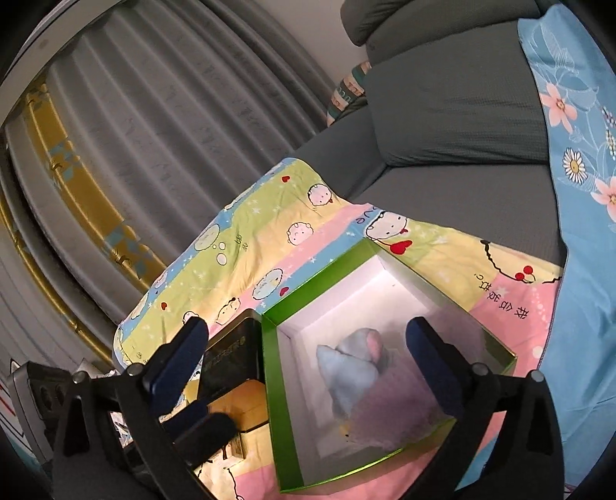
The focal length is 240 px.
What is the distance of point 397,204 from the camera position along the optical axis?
0.52m

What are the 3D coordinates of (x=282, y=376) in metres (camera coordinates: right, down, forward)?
(-0.033, 0.152, 0.259)

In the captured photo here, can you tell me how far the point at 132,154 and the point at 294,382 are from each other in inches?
47.09

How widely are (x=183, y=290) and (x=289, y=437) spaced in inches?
24.06

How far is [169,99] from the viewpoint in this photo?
0.84 m

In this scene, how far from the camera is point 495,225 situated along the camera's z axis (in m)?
0.28

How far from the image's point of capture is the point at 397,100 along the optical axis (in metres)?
0.54

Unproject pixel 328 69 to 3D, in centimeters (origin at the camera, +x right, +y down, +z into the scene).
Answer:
(11.1, -105.2, 105.8)

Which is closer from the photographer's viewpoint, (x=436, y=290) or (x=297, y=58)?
(x=436, y=290)

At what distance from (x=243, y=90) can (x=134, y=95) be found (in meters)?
0.59

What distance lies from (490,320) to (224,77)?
136.0cm

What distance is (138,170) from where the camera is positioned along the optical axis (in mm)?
864

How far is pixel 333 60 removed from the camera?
97.4cm

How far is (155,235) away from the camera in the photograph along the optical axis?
0.96 m

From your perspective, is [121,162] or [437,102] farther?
[121,162]

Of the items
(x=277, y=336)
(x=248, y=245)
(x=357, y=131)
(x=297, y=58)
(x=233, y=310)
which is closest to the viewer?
(x=277, y=336)

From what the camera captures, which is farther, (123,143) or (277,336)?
(123,143)

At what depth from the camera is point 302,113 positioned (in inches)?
43.99

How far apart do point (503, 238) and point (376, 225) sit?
0.27m

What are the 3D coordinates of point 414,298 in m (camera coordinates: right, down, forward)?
(0.137, 0.061, 0.285)

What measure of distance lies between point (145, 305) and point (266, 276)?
0.48 metres

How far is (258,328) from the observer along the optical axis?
1.048 feet

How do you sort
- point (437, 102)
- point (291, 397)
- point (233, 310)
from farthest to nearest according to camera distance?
1. point (233, 310)
2. point (437, 102)
3. point (291, 397)
